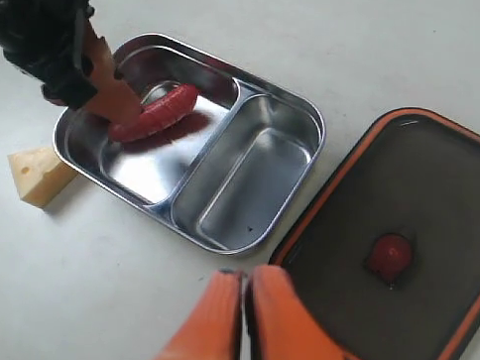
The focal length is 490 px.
Prompt: To get the yellow cheese over to the red sausage, would it have to go right or left in the image?
Response: right

Prompt: Tell me the move, in the camera's own directions (left/right, up/down, forward/back), that brings the yellow cheese seen at 40,174 to where the dark lid seen at 400,258 is.
Response: 0.309 meters to the right, 0.065 meters down and 0.072 meters back

Prompt: quick one: in the image, would the red sausage go down or up to get to the yellow cheese?
Response: down

